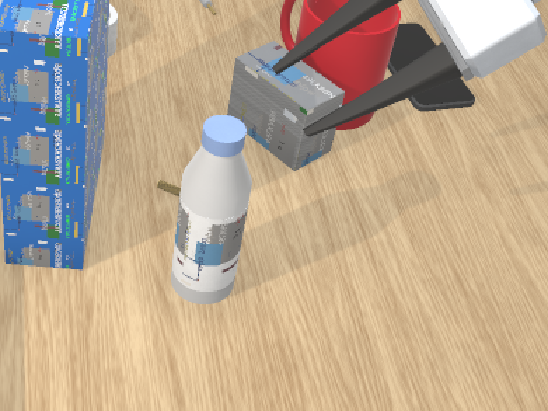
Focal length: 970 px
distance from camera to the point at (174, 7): 104.5 centimeters
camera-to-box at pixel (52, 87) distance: 63.5 centimeters
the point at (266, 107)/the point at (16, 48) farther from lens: the point at (266, 107)
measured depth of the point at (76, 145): 67.0 centimeters
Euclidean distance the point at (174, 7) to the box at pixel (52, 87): 43.4 centimeters
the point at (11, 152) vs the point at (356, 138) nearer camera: the point at (11, 152)
